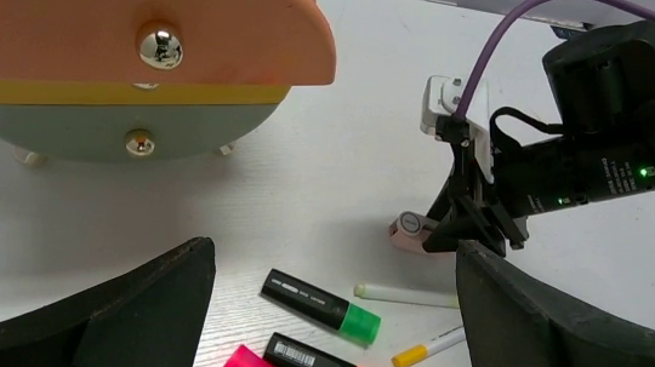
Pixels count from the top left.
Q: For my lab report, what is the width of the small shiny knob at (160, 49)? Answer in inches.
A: 0.7 inches
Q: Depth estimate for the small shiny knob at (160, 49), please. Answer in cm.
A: 22.1 centimeters
